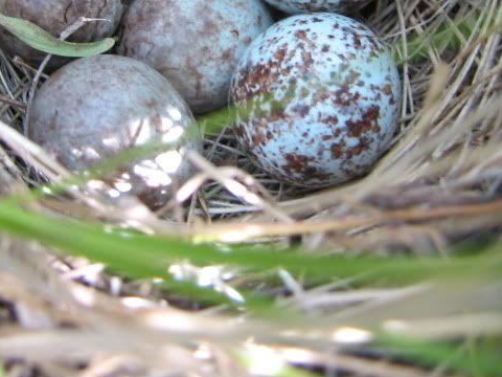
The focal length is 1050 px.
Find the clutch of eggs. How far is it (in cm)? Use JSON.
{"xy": [212, 19], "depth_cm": 11.5}
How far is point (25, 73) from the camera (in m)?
0.119
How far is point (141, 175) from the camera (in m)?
0.103
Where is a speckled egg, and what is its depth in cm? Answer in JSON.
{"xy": [316, 100], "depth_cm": 10.5}
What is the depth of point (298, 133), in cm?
10.5
